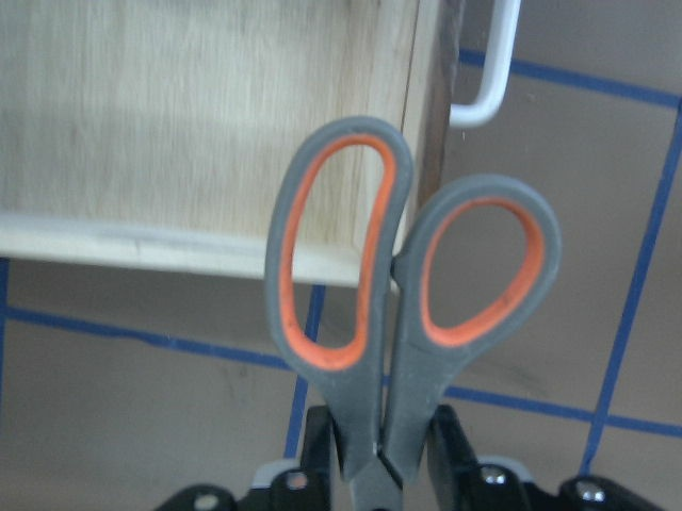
Q: Is the distance from the camera to point [58, 267] smaller than the distance from the camera to point [554, 221]? Answer yes or no.
A: No.
Q: depth from camera for point [569, 440]
Use cm.
A: 39.6
Q: Camera-to-point [438, 331] range (cm)?
A: 14.1
Q: Can you tell how far point [120, 165] is from the camera (cm)?
A: 24.1
Q: How far is it from point [554, 221] over to point [58, 267] (cm)?
A: 35.8
Q: Distance of point [271, 70] from the lens (cm)?
A: 24.2
